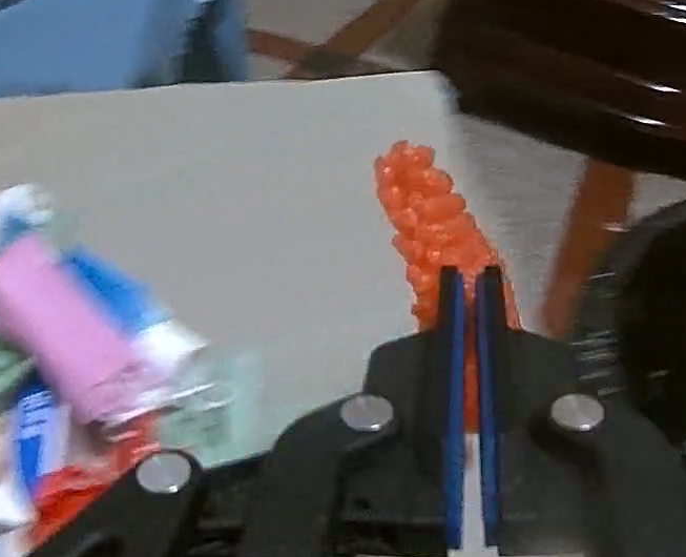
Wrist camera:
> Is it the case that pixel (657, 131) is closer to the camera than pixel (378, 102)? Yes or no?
No
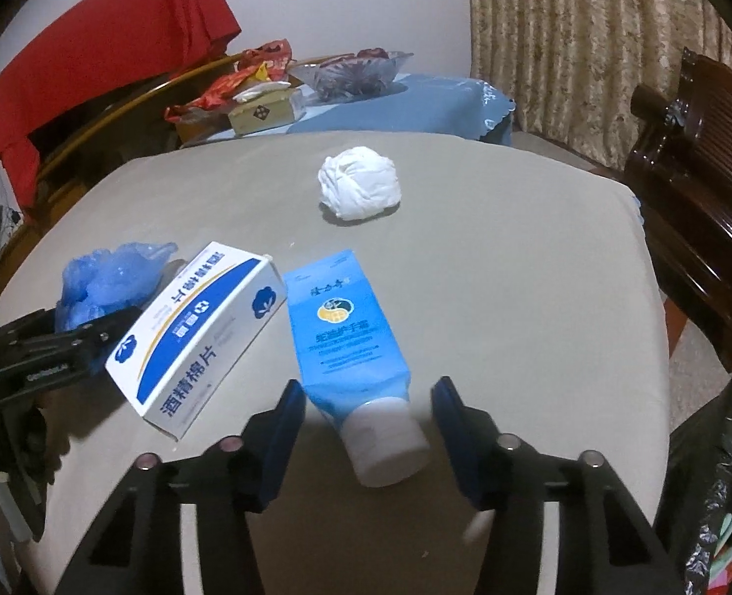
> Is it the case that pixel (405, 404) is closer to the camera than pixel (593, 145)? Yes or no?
Yes
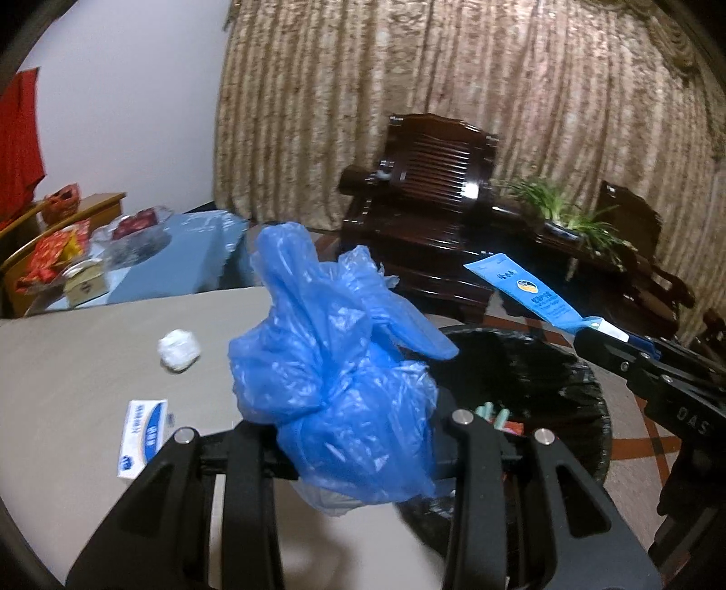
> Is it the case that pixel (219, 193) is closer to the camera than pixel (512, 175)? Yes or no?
No
